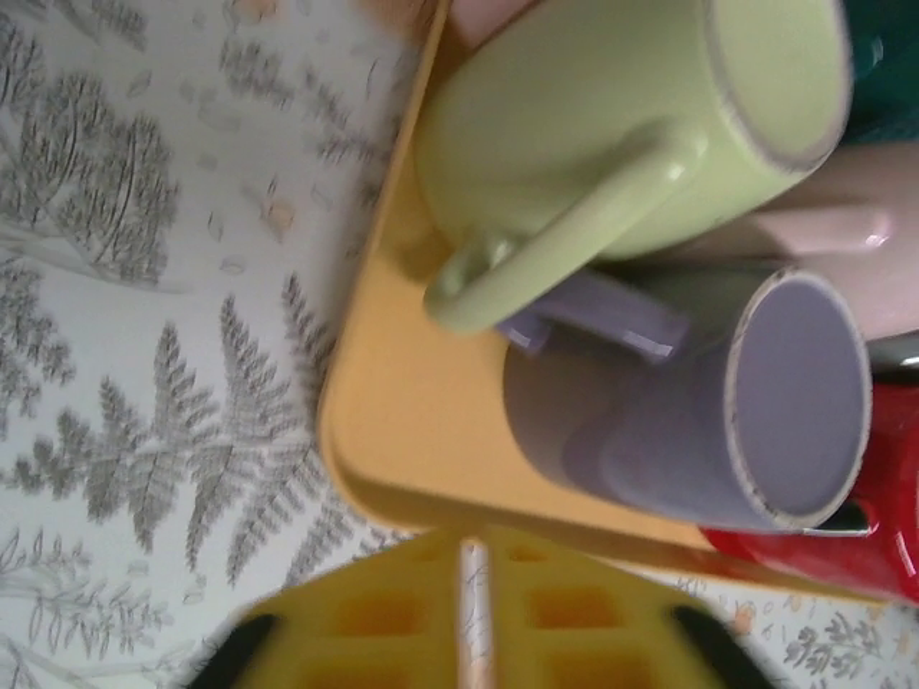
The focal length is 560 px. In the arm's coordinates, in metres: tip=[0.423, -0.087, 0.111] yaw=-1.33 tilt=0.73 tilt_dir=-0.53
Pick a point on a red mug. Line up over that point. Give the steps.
Red mug: at (876, 563)
Where the gripper would land: (312, 470)
Offset right in the picture ~ 0.178 m
Offset up in the picture ~ -0.041 m
Picture right, in the arm's axes = (cos(yaw), sin(yaw)) = (cos(-1.33), sin(-1.33)) = (0.238, -0.971)
Picture up, in the arm's axes = (-sin(yaw), cos(yaw)) = (0.971, 0.238)
Move = offset right * picture right + offset up * picture up = 0.178 * (0.238, -0.971) + (-0.041) * (0.971, 0.238) = (0.003, -0.183) m
New position = tip + move = (0.423, -0.087) + (0.003, -0.183) = (0.426, -0.270) m
Length of the move = sqrt(0.003**2 + (-0.183)**2) = 0.183 m
Lined up before the move (within 0.02 m)? 0.183 >= 0.02, so no
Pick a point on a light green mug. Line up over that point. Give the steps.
Light green mug: at (613, 128)
Where the gripper would land: (312, 470)
Offset right in the picture ~ 0.044 m
Offset up in the picture ~ 0.085 m
Picture right, in the arm's axes = (cos(yaw), sin(yaw)) = (cos(-1.33), sin(-1.33)) = (0.238, -0.971)
Picture up, in the arm's axes = (-sin(yaw), cos(yaw)) = (0.971, 0.238)
Move = offset right * picture right + offset up * picture up = 0.044 * (0.238, -0.971) + 0.085 * (0.971, 0.238) = (0.093, -0.022) m
New position = tip + move = (0.423, -0.087) + (0.093, -0.022) = (0.516, -0.109) m
Length of the move = sqrt(0.093**2 + (-0.022)**2) = 0.096 m
Lined up before the move (within 0.02 m)? 0.096 >= 0.02, so no
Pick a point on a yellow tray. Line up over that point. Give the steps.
Yellow tray: at (420, 448)
Where the gripper would land: (312, 470)
Offset right in the picture ~ 0.036 m
Offset up in the picture ~ 0.005 m
Picture right, in the arm's axes = (cos(yaw), sin(yaw)) = (cos(-1.33), sin(-1.33)) = (0.238, -0.971)
Picture up, in the arm's axes = (-sin(yaw), cos(yaw)) = (0.971, 0.238)
Move = offset right * picture right + offset up * picture up = 0.036 * (0.238, -0.971) + 0.005 * (0.971, 0.238) = (0.013, -0.034) m
New position = tip + move = (0.423, -0.087) + (0.013, -0.034) = (0.436, -0.121) m
Length of the move = sqrt(0.013**2 + (-0.034)**2) = 0.036 m
Lined up before the move (within 0.02 m)? 0.036 >= 0.02, so no
